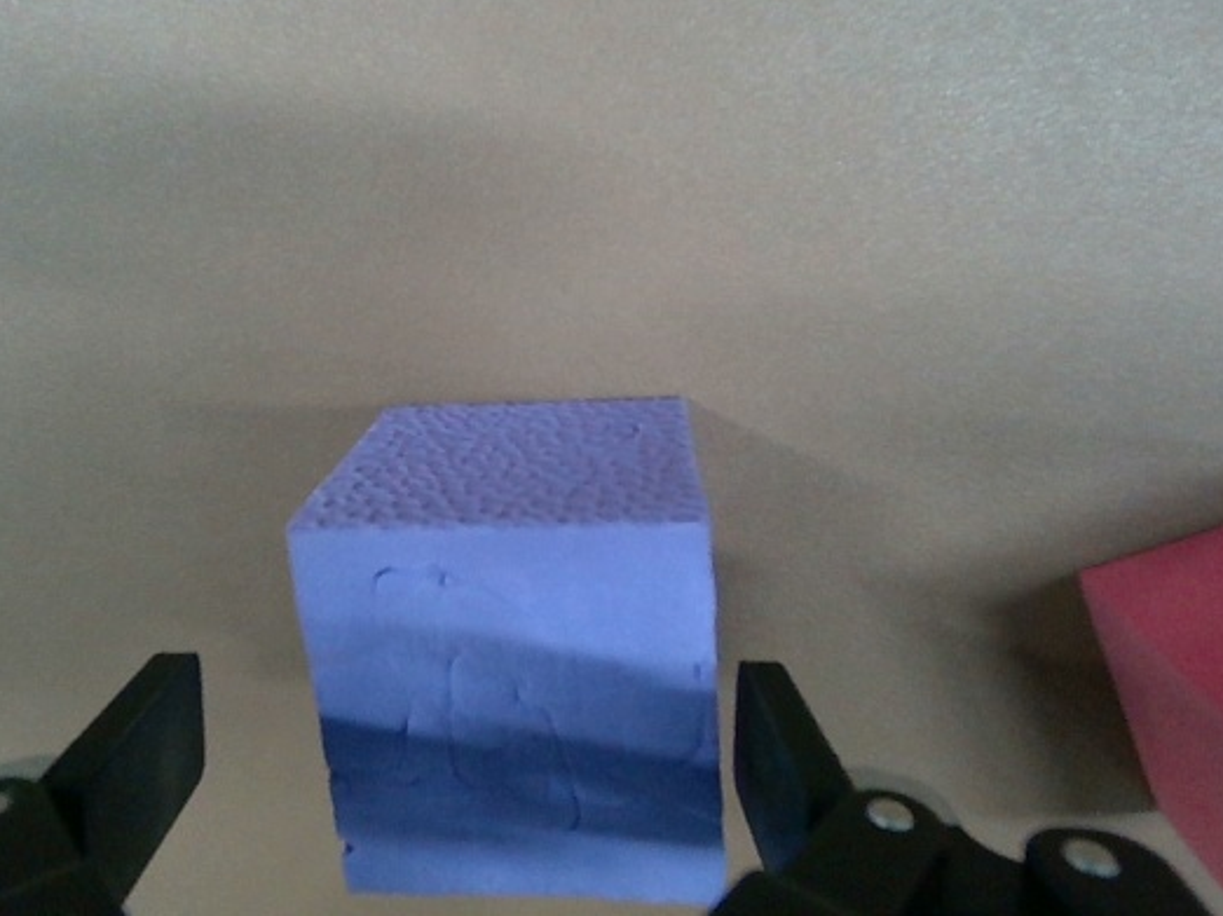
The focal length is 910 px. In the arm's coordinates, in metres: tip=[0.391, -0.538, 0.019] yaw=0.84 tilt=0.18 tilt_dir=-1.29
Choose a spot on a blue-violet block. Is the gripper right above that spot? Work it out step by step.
Blue-violet block: pixel (521, 647)
Spot straight below the gripper: (470, 707)
Error right in the image ≈ 0.013 m
Error up in the image ≈ 0.030 m
Image right, in the arm's axes = (cos(yaw), sin(yaw)) = (cos(0.84), sin(0.84)) = (0.667, 0.745)
Image up, in the arm's axes = (-sin(yaw), cos(yaw)) = (-0.745, 0.667)
Move = error right × image right + error up × image up = 0.013 × (0.667, 0.745) + 0.030 × (-0.745, 0.667) = (-0.014, 0.030) m
Goal = tip + move = (0.391, -0.538) + (-0.014, 0.030) = (0.377, -0.508) m
Length of the move = √((-0.014)² + 0.030²) = 0.033 m
Lined up (within 0.02 m)? 0.033 ≥ 0.02, so no
